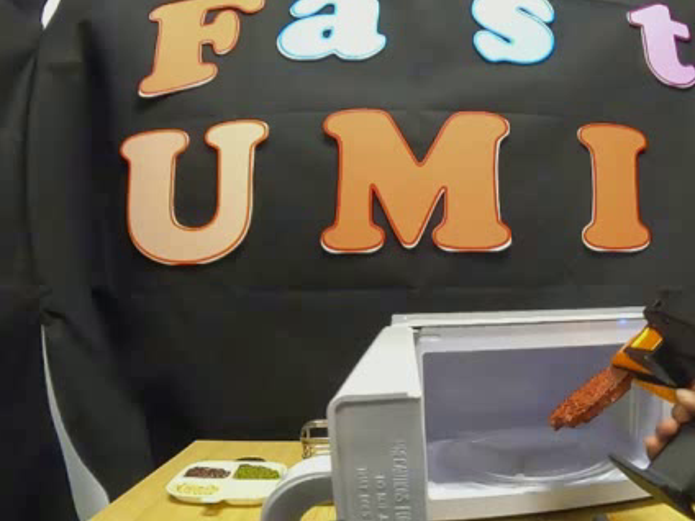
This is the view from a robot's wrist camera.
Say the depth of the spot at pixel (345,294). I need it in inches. 39
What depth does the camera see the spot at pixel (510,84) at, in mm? 1031
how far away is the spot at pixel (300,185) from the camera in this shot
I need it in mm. 1001
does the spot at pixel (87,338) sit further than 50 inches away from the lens No.
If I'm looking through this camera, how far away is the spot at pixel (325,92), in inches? 41
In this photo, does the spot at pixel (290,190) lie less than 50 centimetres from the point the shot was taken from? No.
